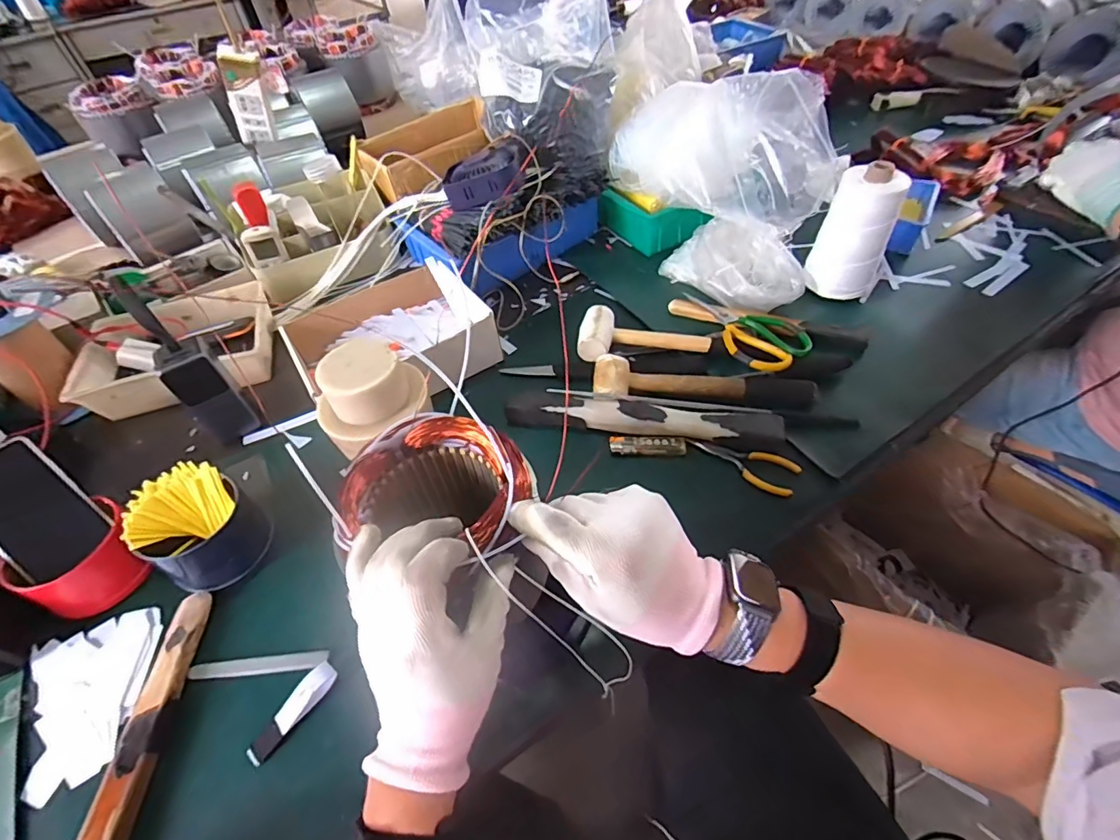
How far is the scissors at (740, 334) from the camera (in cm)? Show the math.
Edges: (697, 319), (813, 348)
Physical size across the view: about 15.6 cm
Apparent size = sqrt((813 - 697)^2 + (348 - 319)^2) = 120 px
Focal length: about 510 px
Distance = focal length * physical size / apparent size = 510 * 15.6 / 120 = 66.3 cm
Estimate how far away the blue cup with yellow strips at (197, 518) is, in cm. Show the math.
Edges: (144, 481), (246, 576)
Physical size across the view: about 14.1 cm
Apparent size = sqrt((246 - 144)^2 + (576 - 481)^2) = 139 px
Distance = focal length * physical size / apparent size = 510 * 14.1 / 139 = 51.7 cm
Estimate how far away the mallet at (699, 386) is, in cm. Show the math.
Edges: (593, 372), (816, 392)
Physical size across the view: about 27.3 cm
Apparent size = sqrt((816 - 593)^2 + (392 - 372)^2) = 224 px
Distance = focal length * physical size / apparent size = 510 * 27.3 / 224 = 62.2 cm
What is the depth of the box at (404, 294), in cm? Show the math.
Edges: (305, 386), (489, 306)
Physical size across the view: about 27.7 cm
Apparent size = sqrt((489 - 305)^2 + (386 - 306)^2) = 201 px
Distance = focal length * physical size / apparent size = 510 * 27.7 / 201 = 70.3 cm
